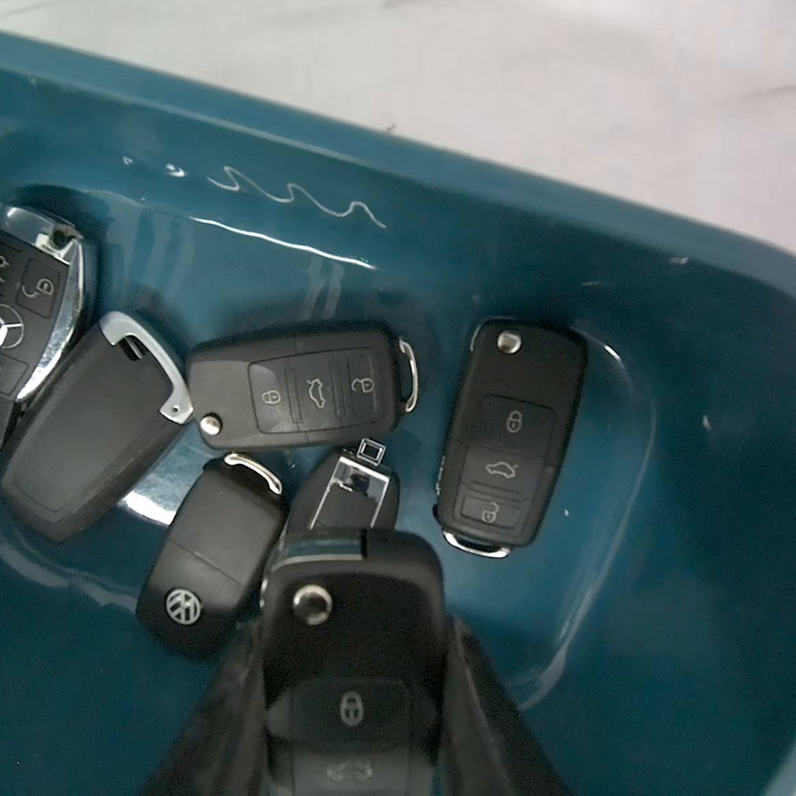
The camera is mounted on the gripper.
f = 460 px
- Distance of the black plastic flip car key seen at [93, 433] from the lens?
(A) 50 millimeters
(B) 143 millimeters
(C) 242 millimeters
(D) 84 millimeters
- (B)
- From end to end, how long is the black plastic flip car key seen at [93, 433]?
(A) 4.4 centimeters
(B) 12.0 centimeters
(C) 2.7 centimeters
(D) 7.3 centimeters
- (D)
